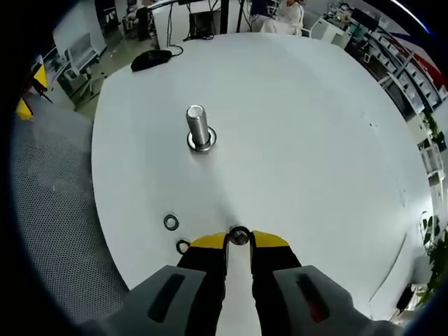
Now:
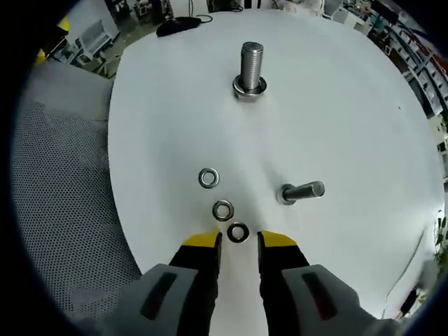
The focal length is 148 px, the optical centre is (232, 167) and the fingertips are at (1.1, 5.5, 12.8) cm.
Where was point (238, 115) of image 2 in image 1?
[193, 167]
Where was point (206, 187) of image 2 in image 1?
[170, 230]
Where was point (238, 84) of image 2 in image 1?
[191, 139]
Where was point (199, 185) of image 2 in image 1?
[164, 228]
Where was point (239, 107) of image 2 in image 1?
[194, 159]
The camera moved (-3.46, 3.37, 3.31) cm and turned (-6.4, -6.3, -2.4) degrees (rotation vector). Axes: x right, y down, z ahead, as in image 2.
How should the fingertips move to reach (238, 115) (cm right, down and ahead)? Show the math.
In image 1: (193, 167)
Lens distortion: too large to triangulate
Depth: about 15.0 cm
Right of the camera: about 0.6 cm
Down from the camera: about -5.6 cm
Offset = (right, down, depth) - fingertips = (0.6, -5.6, 15.0) - (1.1, 5.5, 12.8) = (-0.5, -11.1, 2.2) cm
Would closing now pinch that exact spot? no
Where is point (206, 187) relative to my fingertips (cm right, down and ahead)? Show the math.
In image 1: (170, 230)
Lens distortion: too large to triangulate
Depth: about 13.4 cm
Right of the camera: about -2.5 cm
Down from the camera: about 1.9 cm
Offset = (right, down, depth) - fingertips = (-2.5, 1.9, 13.4) - (1.1, 5.5, 12.8) = (-3.6, -3.6, 0.6) cm
Would closing now pinch that exact spot? no
